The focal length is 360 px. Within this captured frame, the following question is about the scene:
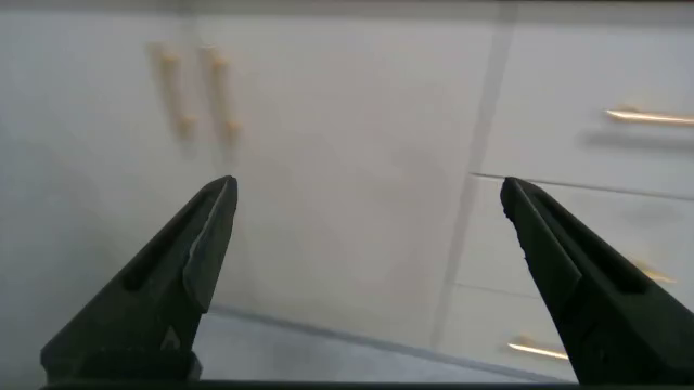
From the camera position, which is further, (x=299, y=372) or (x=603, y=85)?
(x=299, y=372)

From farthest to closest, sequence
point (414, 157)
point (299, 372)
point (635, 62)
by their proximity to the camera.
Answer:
point (299, 372) → point (414, 157) → point (635, 62)

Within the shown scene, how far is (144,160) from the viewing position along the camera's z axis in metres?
0.62

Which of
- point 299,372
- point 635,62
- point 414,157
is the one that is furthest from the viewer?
point 299,372

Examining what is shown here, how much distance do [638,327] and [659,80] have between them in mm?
471

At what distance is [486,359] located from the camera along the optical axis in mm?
817

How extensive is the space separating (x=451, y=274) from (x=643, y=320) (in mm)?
627

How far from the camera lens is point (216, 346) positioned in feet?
2.83

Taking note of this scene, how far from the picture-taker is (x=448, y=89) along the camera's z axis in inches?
18.02

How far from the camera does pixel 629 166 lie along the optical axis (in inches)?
18.28

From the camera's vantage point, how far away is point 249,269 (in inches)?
30.31

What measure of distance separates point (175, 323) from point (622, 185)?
1.910ft

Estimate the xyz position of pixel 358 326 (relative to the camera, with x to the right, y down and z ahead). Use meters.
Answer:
(0.031, 0.310, 0.836)

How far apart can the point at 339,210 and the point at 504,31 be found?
36.4 cm

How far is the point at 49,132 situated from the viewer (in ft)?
2.04

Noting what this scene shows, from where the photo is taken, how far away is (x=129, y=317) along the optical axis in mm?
71

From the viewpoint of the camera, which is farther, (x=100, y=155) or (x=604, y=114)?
(x=100, y=155)

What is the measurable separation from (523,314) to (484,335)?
10.4 cm

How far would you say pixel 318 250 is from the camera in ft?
2.27

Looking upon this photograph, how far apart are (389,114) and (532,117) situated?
0.18 meters

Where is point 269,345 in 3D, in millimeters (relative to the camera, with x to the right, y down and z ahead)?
(-184, 364, 860)

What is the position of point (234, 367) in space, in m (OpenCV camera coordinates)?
(-0.255, 0.400, 0.819)

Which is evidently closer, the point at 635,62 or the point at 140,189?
the point at 635,62
